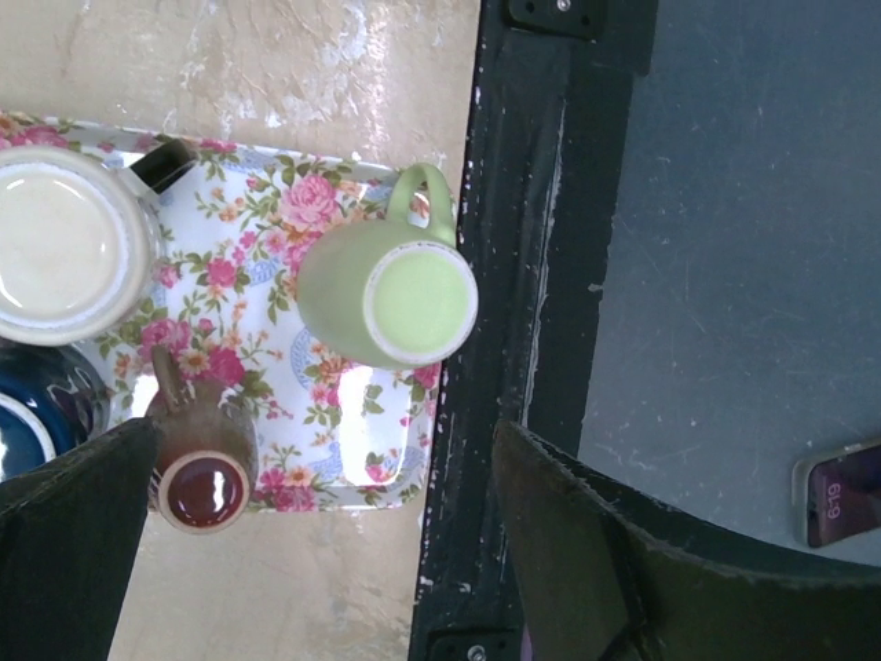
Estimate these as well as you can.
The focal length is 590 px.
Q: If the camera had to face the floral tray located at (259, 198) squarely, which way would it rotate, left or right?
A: Left
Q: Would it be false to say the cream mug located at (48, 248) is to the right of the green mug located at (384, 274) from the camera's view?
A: Yes
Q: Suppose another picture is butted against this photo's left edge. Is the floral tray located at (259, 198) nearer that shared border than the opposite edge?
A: Yes
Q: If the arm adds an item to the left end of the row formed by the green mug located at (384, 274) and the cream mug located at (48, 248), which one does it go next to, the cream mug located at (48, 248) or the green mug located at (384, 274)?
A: The cream mug
